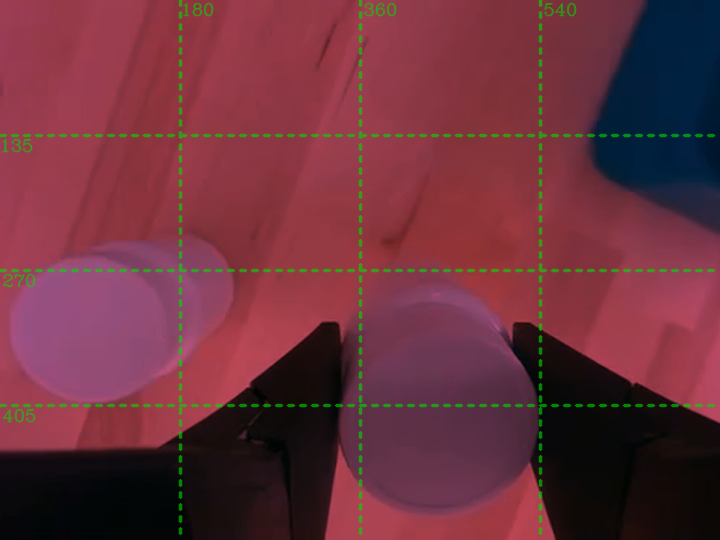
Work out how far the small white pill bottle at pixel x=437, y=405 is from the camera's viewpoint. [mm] 77
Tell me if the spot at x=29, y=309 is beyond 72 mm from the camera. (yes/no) yes
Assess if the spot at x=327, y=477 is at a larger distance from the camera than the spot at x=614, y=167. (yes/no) no
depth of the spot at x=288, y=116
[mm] 180
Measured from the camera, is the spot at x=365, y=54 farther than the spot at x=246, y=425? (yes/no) yes
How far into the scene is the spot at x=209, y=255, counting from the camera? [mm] 168
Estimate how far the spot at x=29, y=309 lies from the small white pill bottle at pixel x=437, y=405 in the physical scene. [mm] 95
